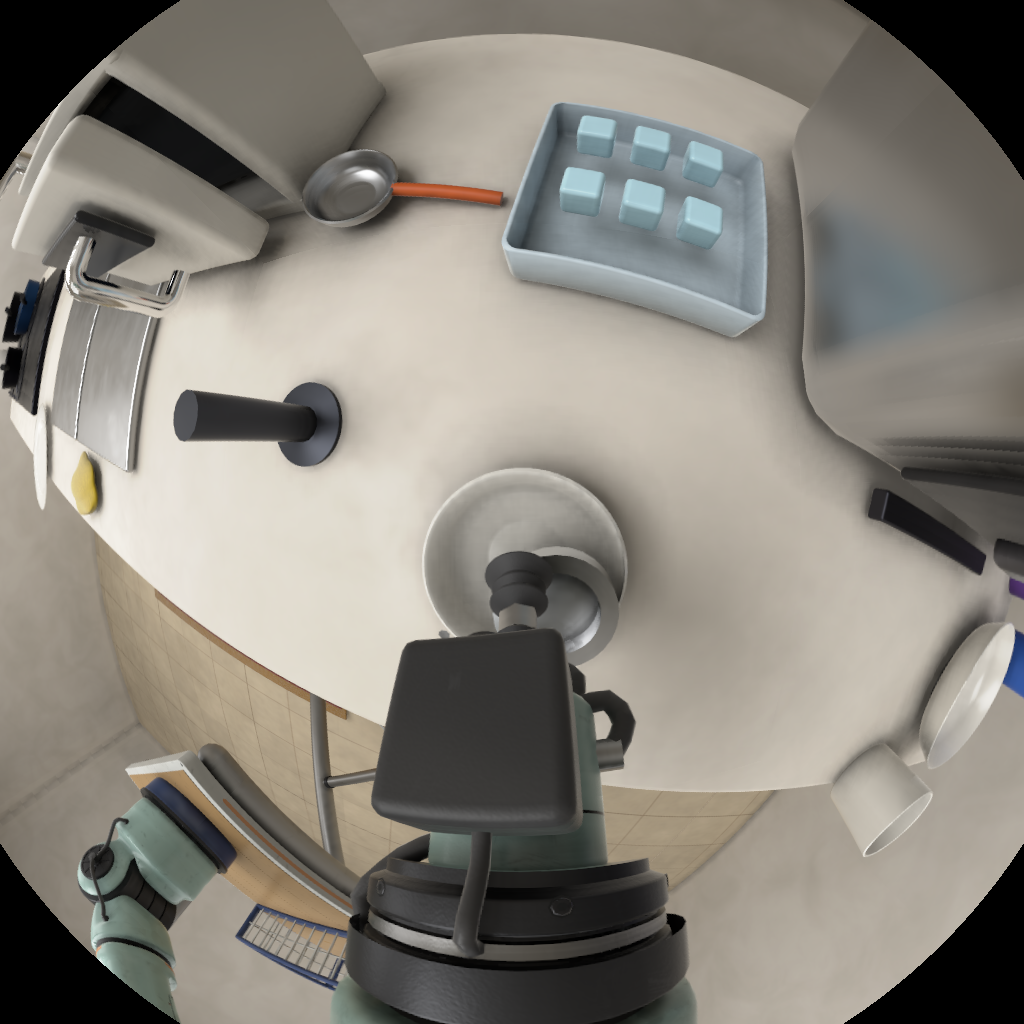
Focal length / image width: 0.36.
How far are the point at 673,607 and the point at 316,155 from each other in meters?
0.408

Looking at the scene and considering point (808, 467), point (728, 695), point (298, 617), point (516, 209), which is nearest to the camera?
point (516, 209)

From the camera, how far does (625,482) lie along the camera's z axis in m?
0.193

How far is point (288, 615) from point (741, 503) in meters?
0.321

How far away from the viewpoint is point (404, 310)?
19.5 cm

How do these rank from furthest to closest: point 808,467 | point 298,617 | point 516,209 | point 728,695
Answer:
point 298,617 > point 728,695 > point 808,467 > point 516,209

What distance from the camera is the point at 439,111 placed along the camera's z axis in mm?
165

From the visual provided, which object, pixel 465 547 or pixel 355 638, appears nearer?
pixel 465 547

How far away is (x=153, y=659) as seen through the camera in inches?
64.41

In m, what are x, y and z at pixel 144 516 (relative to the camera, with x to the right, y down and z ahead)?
(-0.402, 0.005, 0.258)

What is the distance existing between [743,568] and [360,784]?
2.082 metres

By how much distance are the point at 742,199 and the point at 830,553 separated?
0.811 ft

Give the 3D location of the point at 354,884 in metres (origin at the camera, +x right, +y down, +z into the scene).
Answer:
(-0.223, 0.527, 0.292)

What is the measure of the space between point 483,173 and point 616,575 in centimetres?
26.8

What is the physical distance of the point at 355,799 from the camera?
1.470m

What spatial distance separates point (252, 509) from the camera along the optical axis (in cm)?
23.0

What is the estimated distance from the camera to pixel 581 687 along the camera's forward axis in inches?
3.54

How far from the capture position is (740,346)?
17.2cm

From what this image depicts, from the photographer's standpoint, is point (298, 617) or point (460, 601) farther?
point (298, 617)

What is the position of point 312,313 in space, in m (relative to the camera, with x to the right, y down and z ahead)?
(-0.138, -0.137, 0.202)

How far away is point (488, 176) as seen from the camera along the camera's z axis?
17.3cm

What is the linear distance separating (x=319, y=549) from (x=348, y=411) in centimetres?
9.4

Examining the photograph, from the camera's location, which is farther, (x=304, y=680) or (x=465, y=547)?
(x=304, y=680)
